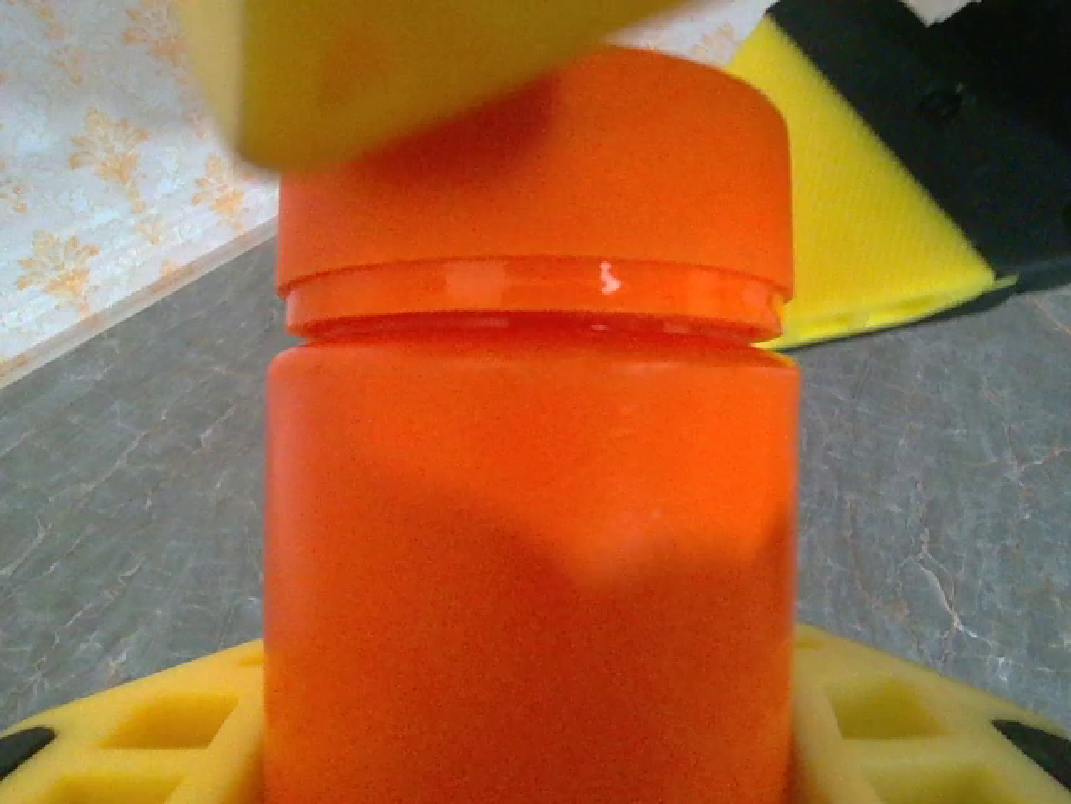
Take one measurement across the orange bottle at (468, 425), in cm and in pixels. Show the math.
Actual span: about 4.9 cm
Opposite edges: (269, 424), (793, 429)
Span in pixels = sqrt((793 - 269)^2 + (429 - 424)^2) = 524 px
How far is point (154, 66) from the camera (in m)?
0.480
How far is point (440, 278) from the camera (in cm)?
5.3
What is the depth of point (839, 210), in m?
0.102
